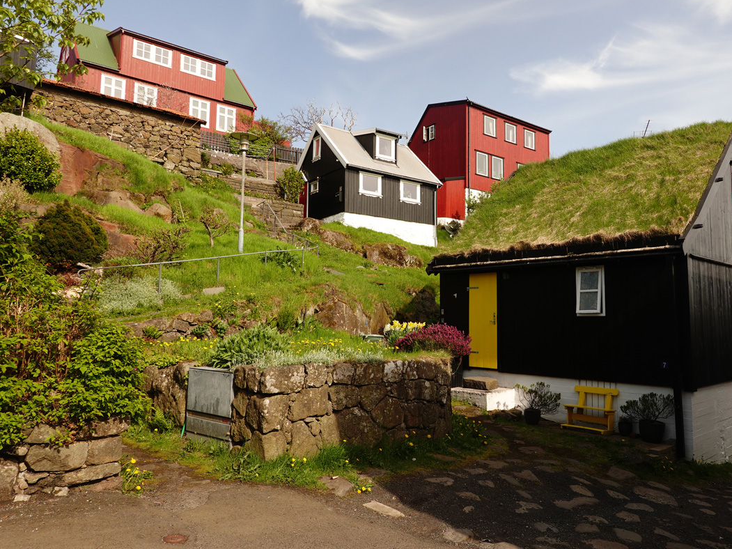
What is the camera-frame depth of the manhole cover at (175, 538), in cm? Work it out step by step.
Opposite edges: (162, 538), (188, 538)
Actual size parallel to the image plane ≈ 25.6 cm
Size in pixels = 188 - 162 = 26 px
Focal length ≈ 520 px
Depth = focal length × actual size / size in pixels = 520 × 25.6 / 26 = 512.0 cm
